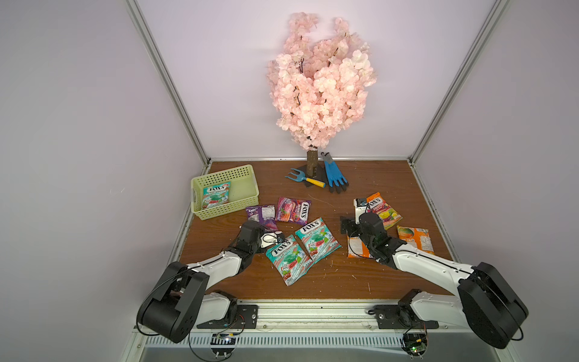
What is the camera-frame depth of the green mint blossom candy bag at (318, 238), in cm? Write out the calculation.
Edges: (309, 223), (326, 254)
Physical span ≈ 14.5 cm
Span in pixels = √((326 - 309)² + (254 - 223)²) = 35 px
Focal length ≈ 220 px
Depth = focal length × physical span / span in pixels = 220 × 14.5 / 35 = 91.1 cm
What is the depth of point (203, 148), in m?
1.21
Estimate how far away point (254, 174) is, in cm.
106.0
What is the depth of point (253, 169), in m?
1.08
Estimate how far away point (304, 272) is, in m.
0.83
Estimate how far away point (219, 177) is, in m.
1.10
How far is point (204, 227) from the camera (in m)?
0.98
